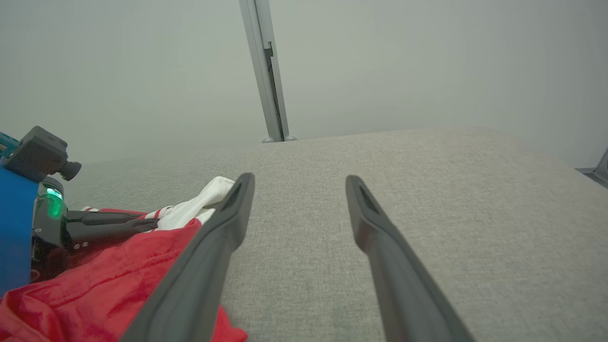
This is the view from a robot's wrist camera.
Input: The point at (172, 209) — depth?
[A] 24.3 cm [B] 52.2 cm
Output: [A] 24.3 cm
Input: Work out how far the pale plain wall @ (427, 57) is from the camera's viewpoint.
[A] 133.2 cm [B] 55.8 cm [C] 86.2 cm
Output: [B] 55.8 cm
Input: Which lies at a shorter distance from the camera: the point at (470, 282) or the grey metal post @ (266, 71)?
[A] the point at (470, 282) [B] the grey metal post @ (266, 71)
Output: [A] the point at (470, 282)
